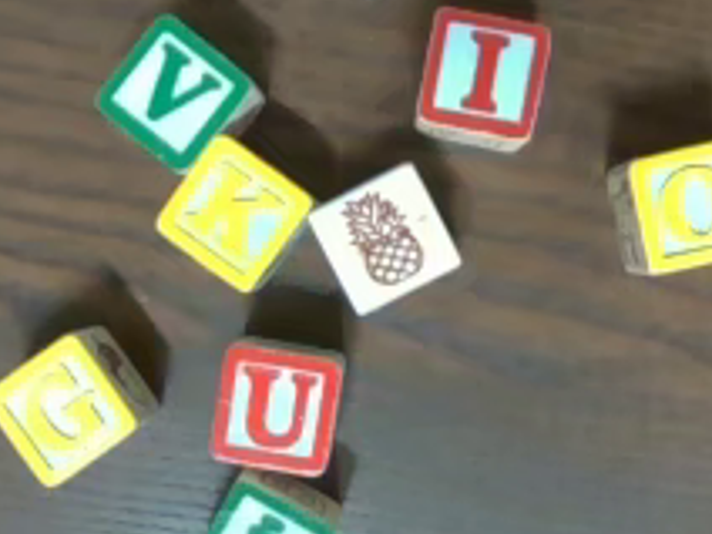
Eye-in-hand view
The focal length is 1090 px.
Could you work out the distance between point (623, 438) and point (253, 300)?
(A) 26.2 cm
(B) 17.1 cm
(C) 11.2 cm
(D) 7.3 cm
(C)
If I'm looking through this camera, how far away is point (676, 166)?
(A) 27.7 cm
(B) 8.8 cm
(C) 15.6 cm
(A)
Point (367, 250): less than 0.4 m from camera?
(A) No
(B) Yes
(B)
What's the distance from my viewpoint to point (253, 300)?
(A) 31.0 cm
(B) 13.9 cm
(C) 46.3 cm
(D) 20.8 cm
(A)
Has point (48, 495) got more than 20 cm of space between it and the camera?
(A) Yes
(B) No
(A)
